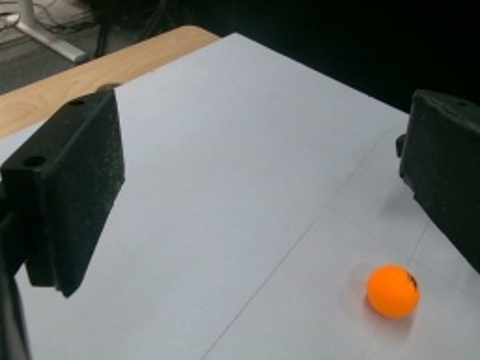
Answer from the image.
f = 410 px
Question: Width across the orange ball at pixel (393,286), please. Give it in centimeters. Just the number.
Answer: 3.9

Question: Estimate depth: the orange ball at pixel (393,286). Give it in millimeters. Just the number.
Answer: 312

